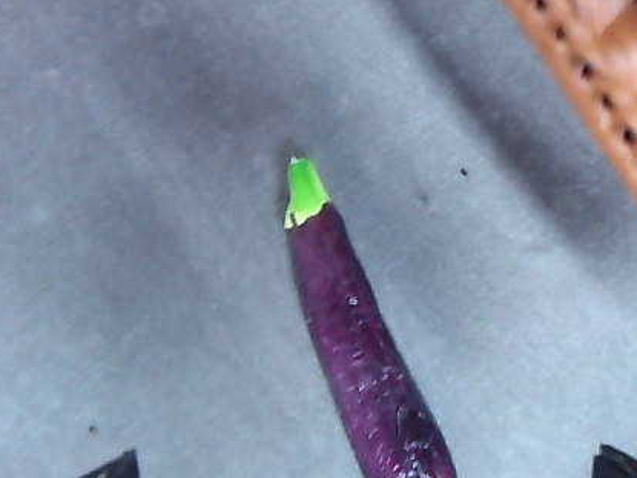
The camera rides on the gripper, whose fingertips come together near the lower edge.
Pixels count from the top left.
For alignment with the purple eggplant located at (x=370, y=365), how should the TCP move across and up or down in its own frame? Shift 0.001 metres to the right and 0.050 metres down.
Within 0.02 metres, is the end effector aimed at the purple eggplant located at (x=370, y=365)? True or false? false
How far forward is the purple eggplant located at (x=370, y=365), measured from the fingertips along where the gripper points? It's 0.168 metres.
